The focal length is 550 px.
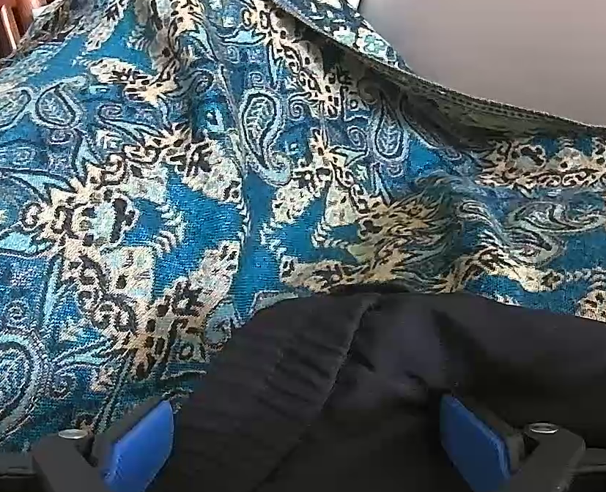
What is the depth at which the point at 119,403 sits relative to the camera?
222 mm

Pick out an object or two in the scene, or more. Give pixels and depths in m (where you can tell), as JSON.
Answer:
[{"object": "beige leather sofa", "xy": [568, 2], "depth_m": 0.341}, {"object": "blue paisley throw", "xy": [77, 222], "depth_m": 0.240}, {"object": "ribbed elastic waistband", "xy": [282, 375]}, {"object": "black pants", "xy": [568, 375]}]

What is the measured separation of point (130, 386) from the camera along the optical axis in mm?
227

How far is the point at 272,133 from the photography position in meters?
0.34

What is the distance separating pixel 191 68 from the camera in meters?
0.31

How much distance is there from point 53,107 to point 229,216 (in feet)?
0.42

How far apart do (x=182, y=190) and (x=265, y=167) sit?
0.06m

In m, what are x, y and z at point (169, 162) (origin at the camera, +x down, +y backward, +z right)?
(-0.045, -0.284, -0.071)

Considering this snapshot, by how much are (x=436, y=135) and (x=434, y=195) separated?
0.268 ft

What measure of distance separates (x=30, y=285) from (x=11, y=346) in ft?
0.09

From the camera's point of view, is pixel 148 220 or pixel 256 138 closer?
pixel 148 220

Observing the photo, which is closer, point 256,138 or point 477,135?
point 256,138

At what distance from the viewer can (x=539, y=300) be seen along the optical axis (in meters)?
0.20

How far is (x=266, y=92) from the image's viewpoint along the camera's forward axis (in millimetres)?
351

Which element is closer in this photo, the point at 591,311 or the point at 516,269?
the point at 591,311

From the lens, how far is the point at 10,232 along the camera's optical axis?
0.22 m

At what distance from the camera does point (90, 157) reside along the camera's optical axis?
0.27 meters

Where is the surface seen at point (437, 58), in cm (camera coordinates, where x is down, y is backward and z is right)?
(-15.2, -41.3, 10.7)
